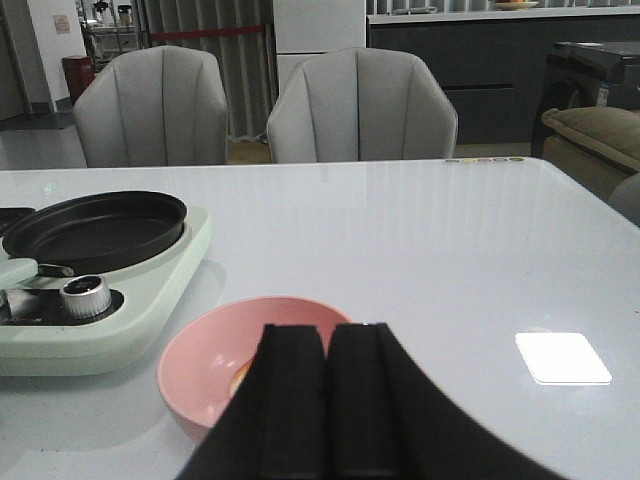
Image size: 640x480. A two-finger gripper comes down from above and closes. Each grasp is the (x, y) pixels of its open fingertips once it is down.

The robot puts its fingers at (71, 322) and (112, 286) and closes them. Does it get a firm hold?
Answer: Yes

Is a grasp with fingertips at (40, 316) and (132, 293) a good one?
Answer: Yes

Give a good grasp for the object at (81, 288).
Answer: [[48, 313], [125, 292]]

